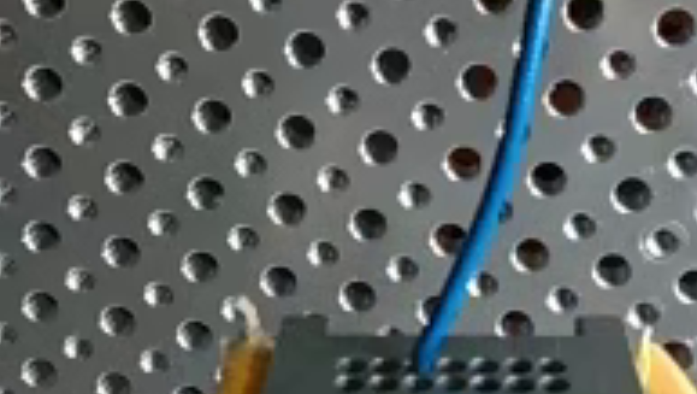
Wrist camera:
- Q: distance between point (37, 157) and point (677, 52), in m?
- 0.155 meters
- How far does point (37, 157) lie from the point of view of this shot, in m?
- 0.274 meters
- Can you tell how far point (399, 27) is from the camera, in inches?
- 9.6 inches
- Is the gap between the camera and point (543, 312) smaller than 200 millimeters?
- no
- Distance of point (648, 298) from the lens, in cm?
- 25.9 centimeters
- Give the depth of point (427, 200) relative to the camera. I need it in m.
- 0.260 meters
